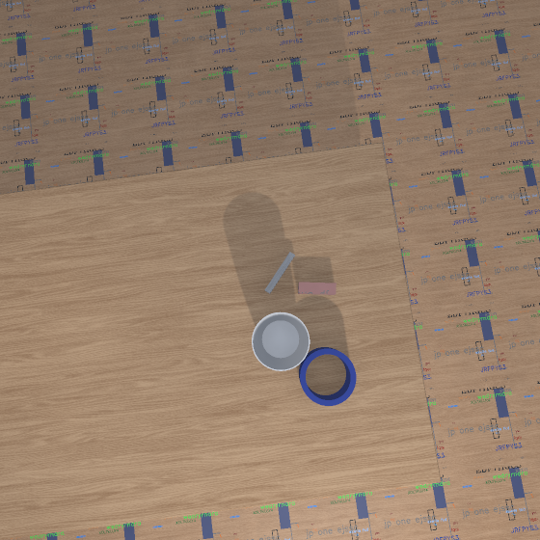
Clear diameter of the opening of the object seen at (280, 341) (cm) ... 8.9 centimeters
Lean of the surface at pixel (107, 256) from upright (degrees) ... 90 deg
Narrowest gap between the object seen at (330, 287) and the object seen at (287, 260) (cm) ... 3.3 centimeters
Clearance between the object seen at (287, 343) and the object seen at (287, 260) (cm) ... 4.6 centimeters
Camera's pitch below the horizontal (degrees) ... 83 deg
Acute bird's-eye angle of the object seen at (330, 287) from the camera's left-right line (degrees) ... 2 deg
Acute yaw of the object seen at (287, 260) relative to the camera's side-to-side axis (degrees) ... 57 deg
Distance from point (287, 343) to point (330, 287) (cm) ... 12.6 centimeters
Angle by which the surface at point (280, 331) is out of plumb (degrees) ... 90 deg
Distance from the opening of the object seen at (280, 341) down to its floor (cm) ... 9.4 centimeters
